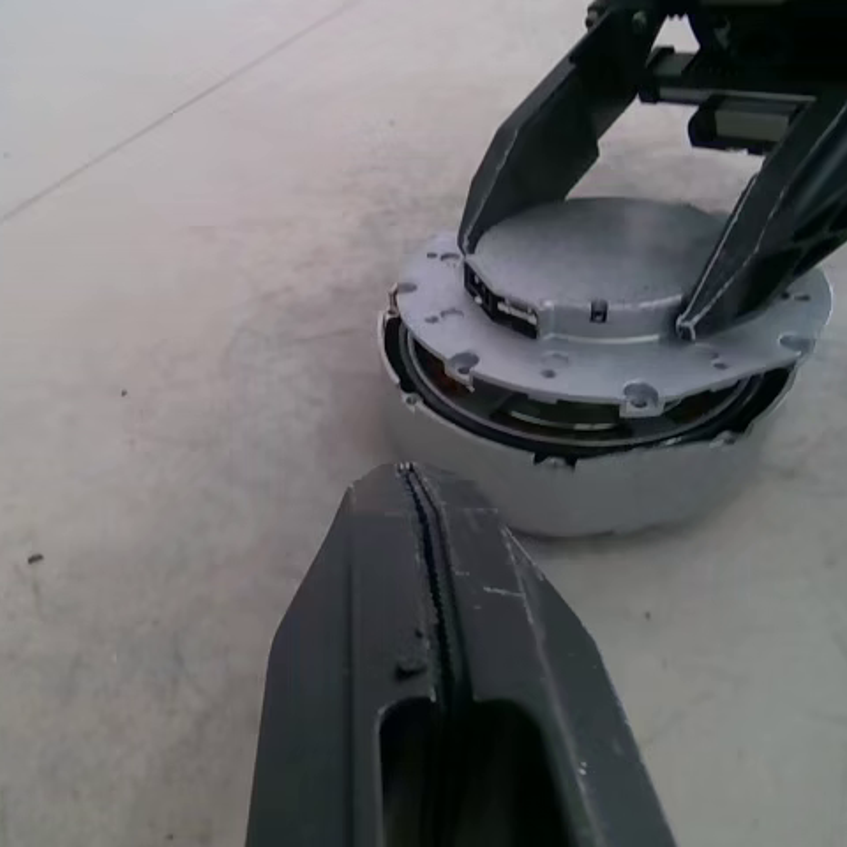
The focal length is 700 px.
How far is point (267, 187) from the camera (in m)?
0.273
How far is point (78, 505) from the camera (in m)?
0.160
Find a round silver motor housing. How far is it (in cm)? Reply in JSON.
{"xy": [544, 380], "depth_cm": 12.8}
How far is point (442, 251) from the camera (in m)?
0.172
